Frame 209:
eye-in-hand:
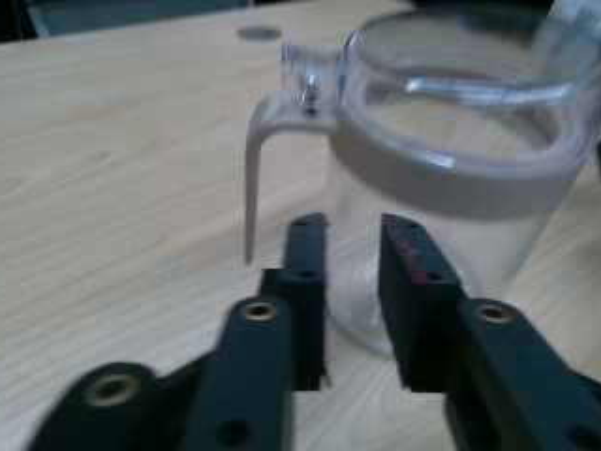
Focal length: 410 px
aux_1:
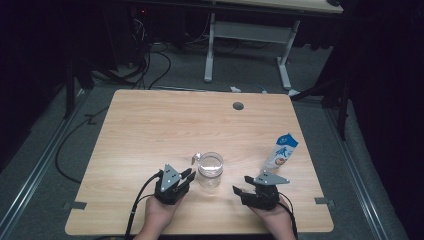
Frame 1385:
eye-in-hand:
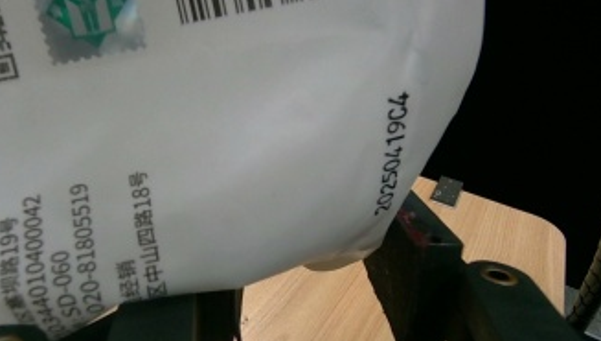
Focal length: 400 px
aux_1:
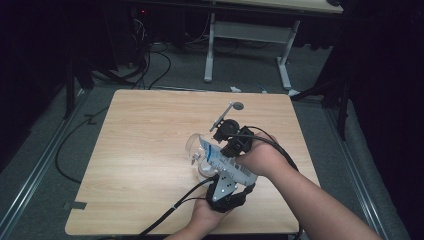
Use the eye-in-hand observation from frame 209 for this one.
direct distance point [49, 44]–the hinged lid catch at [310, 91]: 39.1 centimetres
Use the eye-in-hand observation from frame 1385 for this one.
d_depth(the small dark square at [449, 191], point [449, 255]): 29.8 centimetres
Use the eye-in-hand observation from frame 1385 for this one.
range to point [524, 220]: 34.7 centimetres
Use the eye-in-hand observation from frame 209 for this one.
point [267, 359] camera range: 6.1 centimetres
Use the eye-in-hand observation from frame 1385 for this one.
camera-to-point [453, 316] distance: 7.6 centimetres
